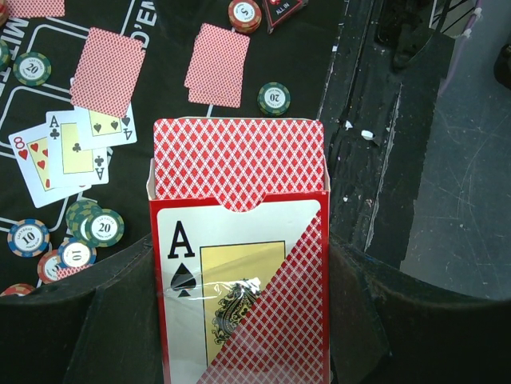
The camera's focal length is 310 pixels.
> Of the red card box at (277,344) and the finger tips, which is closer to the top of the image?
The finger tips are nearer the top of the image than the red card box at (277,344).
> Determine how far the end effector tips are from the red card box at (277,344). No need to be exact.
Approximately 10 cm.
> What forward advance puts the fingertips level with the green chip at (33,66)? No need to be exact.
26 cm in the pointing direction.
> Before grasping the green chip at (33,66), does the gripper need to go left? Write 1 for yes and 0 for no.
1
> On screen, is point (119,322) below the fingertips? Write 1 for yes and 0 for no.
1.
